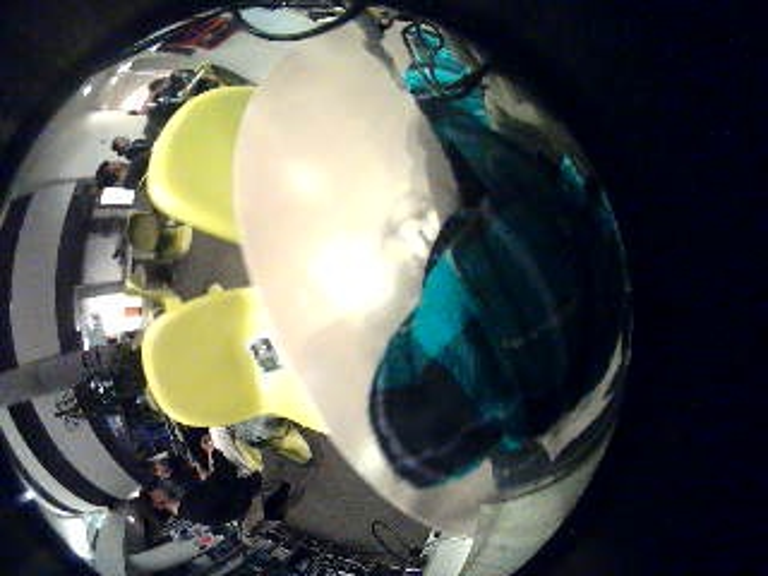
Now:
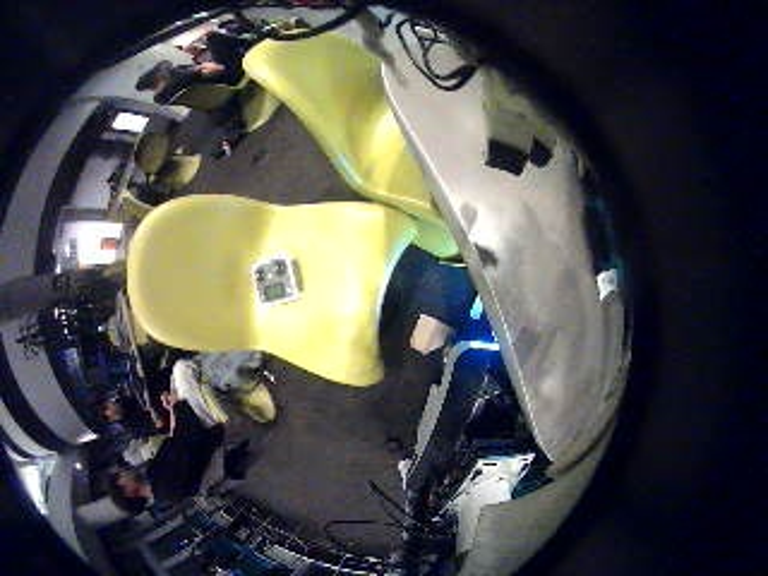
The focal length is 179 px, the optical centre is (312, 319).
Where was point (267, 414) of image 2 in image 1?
[304, 454]
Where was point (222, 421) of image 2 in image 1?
[257, 470]
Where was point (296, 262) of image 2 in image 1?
[283, 337]
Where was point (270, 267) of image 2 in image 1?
[259, 345]
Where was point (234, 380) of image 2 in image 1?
[263, 432]
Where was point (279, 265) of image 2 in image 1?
[266, 343]
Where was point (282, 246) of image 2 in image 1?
[266, 322]
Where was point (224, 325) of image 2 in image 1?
[235, 399]
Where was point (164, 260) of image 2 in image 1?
[172, 362]
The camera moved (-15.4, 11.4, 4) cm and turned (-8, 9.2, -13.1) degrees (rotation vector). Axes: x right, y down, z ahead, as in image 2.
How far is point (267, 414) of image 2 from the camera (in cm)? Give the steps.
Match in image 1: (304, 454)
Lens distortion: too large to triangulate
Estimated depth ≈ 126.3 cm
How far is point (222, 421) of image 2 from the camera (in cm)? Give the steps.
Match in image 1: (257, 470)
Lens distortion: too large to triangulate
Estimated depth ≈ 86.4 cm
